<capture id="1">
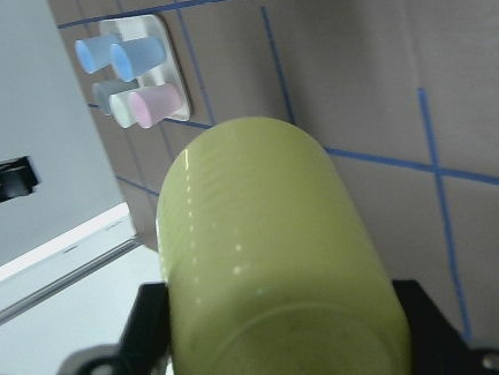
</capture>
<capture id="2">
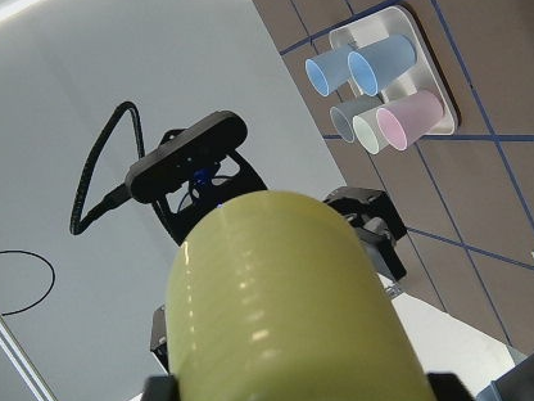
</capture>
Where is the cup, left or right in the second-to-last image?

left

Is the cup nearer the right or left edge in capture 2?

right

